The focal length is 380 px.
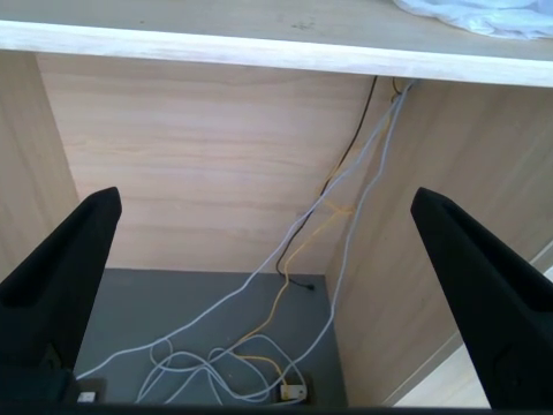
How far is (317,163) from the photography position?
90.5 centimetres

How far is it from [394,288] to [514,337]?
73.9cm

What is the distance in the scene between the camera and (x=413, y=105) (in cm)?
74.9

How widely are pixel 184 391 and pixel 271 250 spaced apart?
438mm

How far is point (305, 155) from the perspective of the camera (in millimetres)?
886

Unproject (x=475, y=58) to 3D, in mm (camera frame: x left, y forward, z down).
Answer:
(-135, 279, -102)

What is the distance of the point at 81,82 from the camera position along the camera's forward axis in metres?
0.722

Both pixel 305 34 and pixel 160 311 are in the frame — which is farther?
pixel 160 311

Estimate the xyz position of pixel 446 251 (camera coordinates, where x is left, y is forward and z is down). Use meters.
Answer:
(-0.048, 0.114, 0.013)

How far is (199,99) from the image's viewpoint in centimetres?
77.0

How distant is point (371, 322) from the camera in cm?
88.6

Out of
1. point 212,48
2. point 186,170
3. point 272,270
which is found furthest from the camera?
point 272,270

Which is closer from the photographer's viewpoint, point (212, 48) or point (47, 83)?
point (212, 48)

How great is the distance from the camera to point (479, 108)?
1.910ft

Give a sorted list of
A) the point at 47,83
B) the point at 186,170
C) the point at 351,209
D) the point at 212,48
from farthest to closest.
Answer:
the point at 351,209 → the point at 186,170 → the point at 47,83 → the point at 212,48

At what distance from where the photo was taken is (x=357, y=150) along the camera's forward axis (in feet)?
2.878

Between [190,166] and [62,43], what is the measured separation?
641 millimetres

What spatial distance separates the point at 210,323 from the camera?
1.070m

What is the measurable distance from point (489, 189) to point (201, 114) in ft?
1.742

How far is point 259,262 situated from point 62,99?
68.0 centimetres

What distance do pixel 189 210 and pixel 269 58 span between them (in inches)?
30.06

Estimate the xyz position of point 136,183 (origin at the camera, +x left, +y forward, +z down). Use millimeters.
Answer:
(339, 912, -55)

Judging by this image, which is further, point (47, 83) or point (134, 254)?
point (134, 254)
